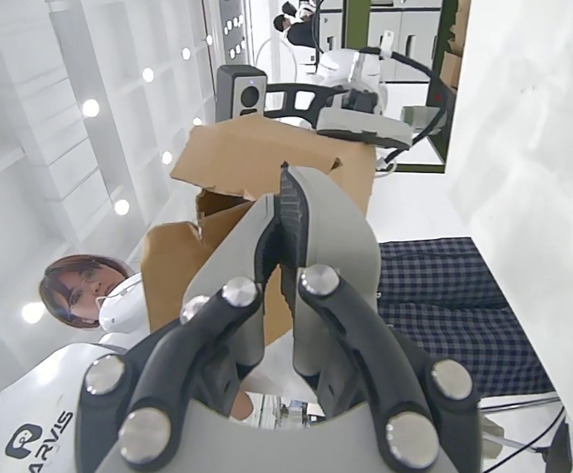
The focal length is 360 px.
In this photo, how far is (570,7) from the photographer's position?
0.281m

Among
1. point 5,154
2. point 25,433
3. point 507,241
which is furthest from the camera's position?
point 5,154

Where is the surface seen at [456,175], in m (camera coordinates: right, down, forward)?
(0.293, -0.103, 0.592)

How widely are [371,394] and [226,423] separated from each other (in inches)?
1.05

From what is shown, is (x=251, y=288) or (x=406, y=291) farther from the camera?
(x=406, y=291)

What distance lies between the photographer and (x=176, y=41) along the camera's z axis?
6105 mm

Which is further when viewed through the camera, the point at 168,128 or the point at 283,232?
the point at 168,128

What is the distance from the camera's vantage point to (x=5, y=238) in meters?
3.912

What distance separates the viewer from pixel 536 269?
38.0cm

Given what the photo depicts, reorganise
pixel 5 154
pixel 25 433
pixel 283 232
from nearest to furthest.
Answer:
pixel 283 232
pixel 25 433
pixel 5 154

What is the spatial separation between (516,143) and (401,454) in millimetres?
449

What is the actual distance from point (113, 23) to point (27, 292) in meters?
3.734

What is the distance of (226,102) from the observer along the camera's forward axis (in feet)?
0.908

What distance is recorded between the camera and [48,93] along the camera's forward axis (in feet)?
13.362

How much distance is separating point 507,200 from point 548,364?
0.190m

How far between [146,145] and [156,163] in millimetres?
372

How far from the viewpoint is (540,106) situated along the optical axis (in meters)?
0.345

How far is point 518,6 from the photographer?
14.25 inches

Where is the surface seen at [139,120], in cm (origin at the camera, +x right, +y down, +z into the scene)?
(-234.0, -180.8, 539.4)

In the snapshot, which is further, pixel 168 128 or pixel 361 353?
pixel 168 128

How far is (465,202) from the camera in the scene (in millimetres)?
562

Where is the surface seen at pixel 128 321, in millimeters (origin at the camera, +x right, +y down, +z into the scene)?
(-234, 125, 535)

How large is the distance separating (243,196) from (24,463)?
0.345 m
